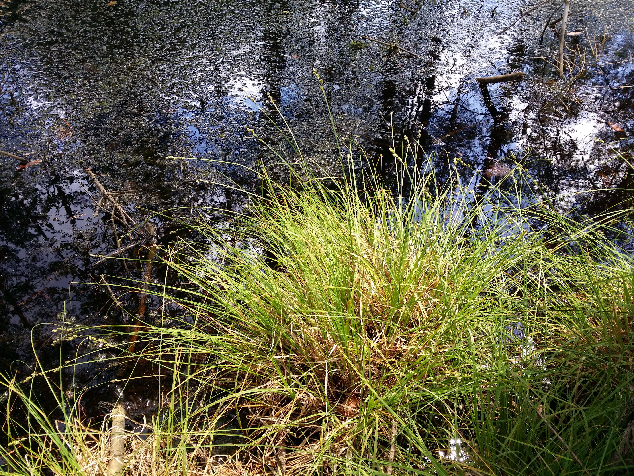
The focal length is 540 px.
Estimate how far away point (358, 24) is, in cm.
284.7
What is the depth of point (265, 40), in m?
2.69
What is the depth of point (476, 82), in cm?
243.1
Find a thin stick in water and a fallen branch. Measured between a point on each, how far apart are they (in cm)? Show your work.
Thin stick in water: at (390, 45), depth ≈ 265.2 cm
Fallen branch: at (109, 198), depth ≈ 169.3 cm
Offset across the image ≈ 130.0 cm
Depth offset = 265.2 − 169.3 = 95.9 cm
Distance = √(offset across the image² + depth offset²) = √(130.0² + 95.9²) = 161.5 cm
